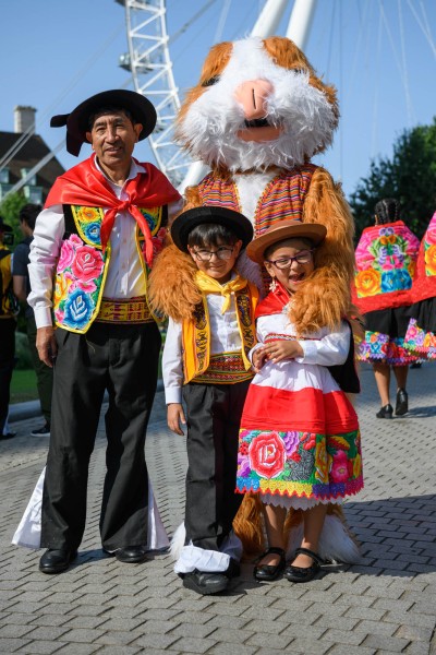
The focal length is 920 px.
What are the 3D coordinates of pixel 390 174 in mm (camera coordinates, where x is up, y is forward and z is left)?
(5150, 31094, -5810)

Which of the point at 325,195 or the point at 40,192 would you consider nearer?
the point at 325,195

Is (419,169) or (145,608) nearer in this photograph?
(145,608)

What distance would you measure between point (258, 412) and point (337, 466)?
0.37 meters

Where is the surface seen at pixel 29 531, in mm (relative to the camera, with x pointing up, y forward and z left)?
(-882, 4012, 816)

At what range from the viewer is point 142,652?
291cm

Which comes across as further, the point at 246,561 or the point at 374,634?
the point at 246,561

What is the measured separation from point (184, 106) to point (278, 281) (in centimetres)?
95

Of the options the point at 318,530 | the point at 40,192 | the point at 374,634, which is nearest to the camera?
the point at 374,634

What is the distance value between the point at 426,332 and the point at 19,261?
337cm

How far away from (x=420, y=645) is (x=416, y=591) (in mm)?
561

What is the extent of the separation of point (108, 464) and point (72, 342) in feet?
1.89

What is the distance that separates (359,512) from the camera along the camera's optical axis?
4.80 m

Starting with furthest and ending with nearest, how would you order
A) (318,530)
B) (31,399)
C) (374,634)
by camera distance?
(31,399), (318,530), (374,634)

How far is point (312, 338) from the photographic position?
361 centimetres

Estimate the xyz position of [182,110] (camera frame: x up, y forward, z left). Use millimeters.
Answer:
(961, 4105, 157)

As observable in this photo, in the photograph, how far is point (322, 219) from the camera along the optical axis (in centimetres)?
374

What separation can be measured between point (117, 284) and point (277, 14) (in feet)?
49.0

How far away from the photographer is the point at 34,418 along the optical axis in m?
9.21

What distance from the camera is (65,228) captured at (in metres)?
3.97

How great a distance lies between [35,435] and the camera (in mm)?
8039

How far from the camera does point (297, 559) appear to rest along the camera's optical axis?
364cm

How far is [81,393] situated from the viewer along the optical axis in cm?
394
